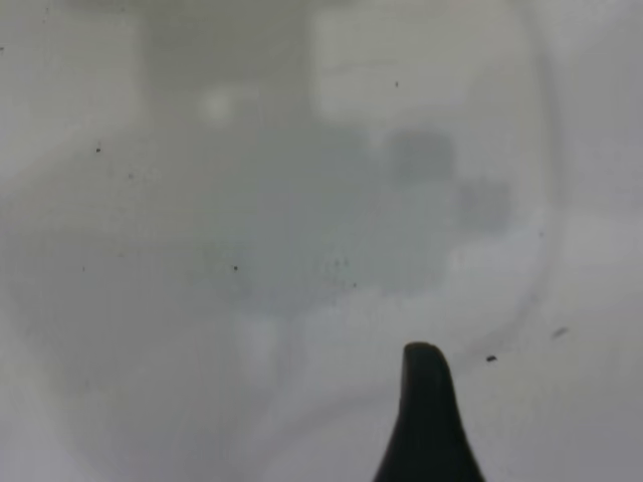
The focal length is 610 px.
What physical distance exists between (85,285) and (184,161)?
0.05 m

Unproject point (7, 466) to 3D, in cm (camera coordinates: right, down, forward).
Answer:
(-11.3, 7.7, 21.9)

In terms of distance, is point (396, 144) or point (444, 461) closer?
point (444, 461)

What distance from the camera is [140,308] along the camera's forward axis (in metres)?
0.21

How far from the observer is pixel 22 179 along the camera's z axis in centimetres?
18.5

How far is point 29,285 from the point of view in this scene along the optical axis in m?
0.20

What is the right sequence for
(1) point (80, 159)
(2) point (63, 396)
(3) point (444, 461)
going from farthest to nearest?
(2) point (63, 396) > (1) point (80, 159) > (3) point (444, 461)

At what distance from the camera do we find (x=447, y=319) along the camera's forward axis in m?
0.23

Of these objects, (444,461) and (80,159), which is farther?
(80,159)

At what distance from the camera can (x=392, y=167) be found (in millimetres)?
206

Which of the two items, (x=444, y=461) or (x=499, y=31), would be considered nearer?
(x=444, y=461)

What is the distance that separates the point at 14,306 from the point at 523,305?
0.18 m

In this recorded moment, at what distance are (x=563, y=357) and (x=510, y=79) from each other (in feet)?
0.38

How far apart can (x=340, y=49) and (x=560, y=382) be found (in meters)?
0.16

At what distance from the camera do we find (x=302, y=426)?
0.777 ft

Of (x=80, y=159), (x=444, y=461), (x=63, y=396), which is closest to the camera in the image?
(x=444, y=461)

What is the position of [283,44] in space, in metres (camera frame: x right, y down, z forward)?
(-0.013, -0.061, 0.185)

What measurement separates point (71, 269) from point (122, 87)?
0.198ft

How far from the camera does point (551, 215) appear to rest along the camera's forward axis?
0.22 metres

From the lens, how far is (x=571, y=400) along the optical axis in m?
0.26

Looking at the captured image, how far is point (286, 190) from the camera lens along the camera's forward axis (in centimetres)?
20.2

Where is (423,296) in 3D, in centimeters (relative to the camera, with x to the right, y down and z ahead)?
(3.5, 1.8, 22.6)

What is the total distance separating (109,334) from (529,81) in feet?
0.54
